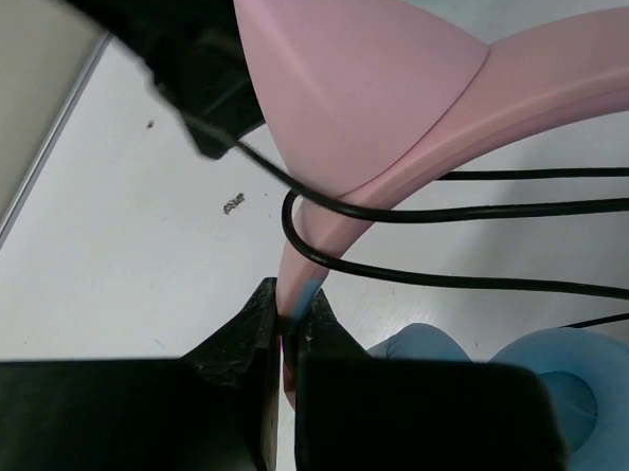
Input: What distance separates the surface at (545, 357) from the camera?
[A] 18.5 cm [B] 36.9 cm
Output: [A]
Input: Between the surface at (428, 19) and the surface at (185, 185), which is further from where the shot was taken?
[A] the surface at (428, 19) [B] the surface at (185, 185)
Output: [B]
Input: Depth-wise, the surface at (84, 129) or the surface at (501, 296): which comes first?
[A] the surface at (84, 129) [B] the surface at (501, 296)
Output: [B]
Input: Check whether the surface at (227, 179) lies at a greater depth than the surface at (447, 311).
[A] No [B] Yes
Output: [B]
Input: From the surface at (545, 357), how far is the surface at (185, 185)?
[A] 82.2 cm [B] 40.1 cm [C] 9.6 cm [D] 19.6 cm
Output: [B]
